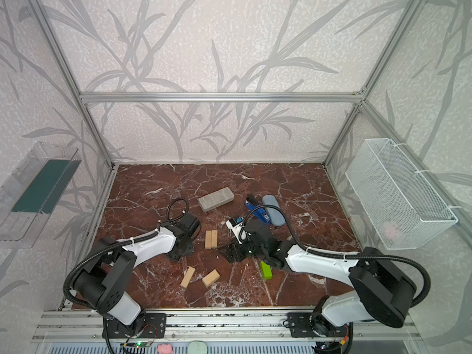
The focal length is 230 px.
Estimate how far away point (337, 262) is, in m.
0.505
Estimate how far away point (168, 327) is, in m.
0.761
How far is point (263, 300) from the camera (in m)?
0.808
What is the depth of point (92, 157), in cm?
112.7
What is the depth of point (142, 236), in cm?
57.1
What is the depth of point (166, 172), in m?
1.206
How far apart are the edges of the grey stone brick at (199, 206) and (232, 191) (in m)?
0.170
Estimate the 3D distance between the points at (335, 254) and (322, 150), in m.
0.849
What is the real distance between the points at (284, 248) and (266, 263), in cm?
6.9
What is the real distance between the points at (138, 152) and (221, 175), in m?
0.463
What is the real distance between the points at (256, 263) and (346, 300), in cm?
36.4
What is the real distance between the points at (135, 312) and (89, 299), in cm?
22.6
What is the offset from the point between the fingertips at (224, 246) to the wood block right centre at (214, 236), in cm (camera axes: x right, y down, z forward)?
-3.8, -1.4, 9.7
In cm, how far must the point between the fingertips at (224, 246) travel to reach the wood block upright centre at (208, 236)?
11.4
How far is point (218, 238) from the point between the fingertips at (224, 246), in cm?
10.0
